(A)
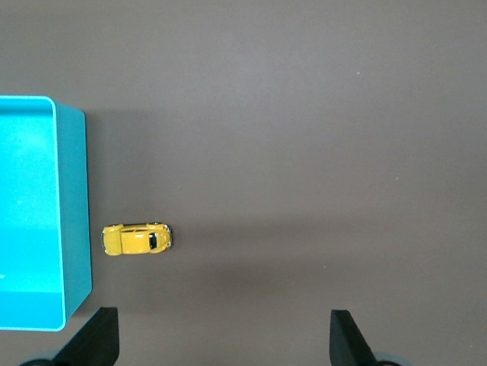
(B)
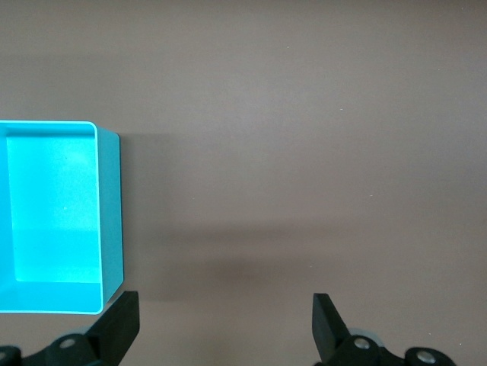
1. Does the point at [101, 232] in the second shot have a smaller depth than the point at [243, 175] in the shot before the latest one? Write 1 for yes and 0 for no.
1
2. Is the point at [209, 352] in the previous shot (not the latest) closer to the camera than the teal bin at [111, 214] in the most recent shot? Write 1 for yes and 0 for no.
0
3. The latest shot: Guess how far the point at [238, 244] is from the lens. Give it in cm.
59 cm.
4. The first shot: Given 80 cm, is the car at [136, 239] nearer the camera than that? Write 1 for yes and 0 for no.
1
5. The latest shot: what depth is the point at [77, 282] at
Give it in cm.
60 cm.
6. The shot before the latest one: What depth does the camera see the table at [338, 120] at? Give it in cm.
55 cm.
